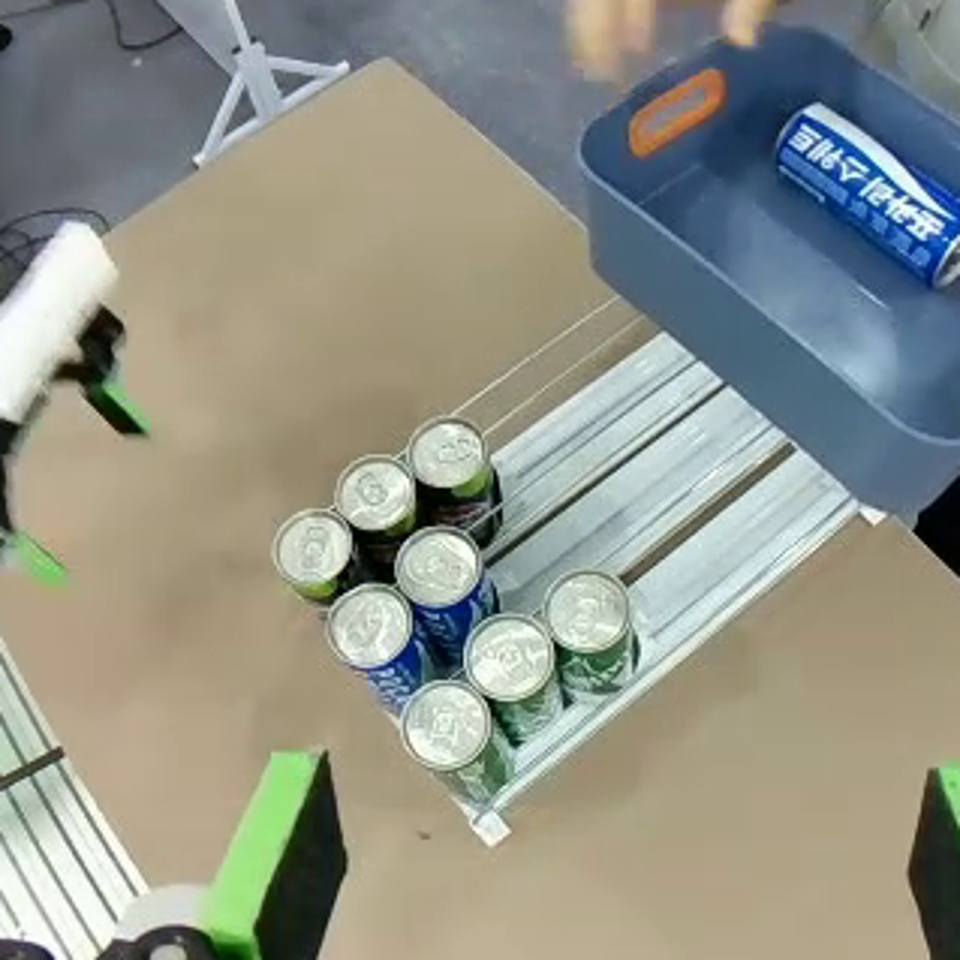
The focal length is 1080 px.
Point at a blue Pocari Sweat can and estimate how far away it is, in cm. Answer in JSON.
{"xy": [925, 227], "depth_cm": 61.5}
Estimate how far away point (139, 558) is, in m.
0.796
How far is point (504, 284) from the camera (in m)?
0.891
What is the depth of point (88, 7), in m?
2.366
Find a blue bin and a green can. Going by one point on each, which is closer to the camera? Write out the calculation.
Blue bin: at (777, 272), depth: about 66.5 cm
Green can: at (449, 732), depth: about 59.3 cm
Depths: 59.3 < 66.5
Closer: green can
